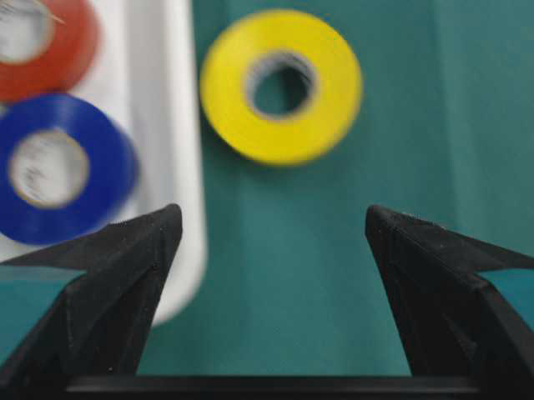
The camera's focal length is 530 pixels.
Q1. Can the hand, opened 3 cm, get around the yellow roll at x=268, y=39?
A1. no

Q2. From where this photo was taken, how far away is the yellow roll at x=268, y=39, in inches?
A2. 9.9 in

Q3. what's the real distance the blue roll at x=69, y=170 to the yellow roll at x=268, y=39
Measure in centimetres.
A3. 11.5 cm

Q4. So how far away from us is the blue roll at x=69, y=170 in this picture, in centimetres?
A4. 26.0 cm

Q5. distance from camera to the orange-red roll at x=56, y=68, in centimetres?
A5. 25.4 cm

